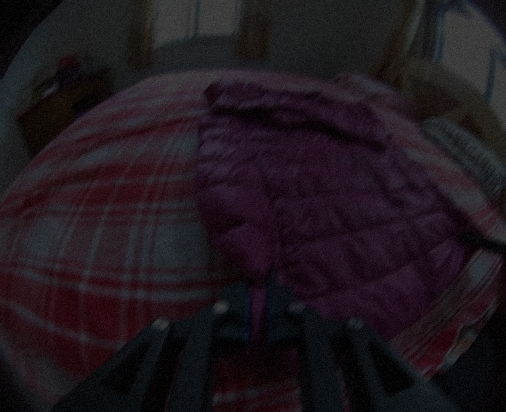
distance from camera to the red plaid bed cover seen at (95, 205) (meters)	0.15
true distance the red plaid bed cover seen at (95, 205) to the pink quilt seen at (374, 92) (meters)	1.31
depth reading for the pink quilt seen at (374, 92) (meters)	0.81
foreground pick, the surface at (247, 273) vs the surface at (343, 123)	surface at (247, 273)
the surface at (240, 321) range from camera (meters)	0.08
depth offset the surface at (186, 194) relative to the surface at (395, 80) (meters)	-0.78
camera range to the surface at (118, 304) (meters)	0.10
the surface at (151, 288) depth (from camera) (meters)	0.12
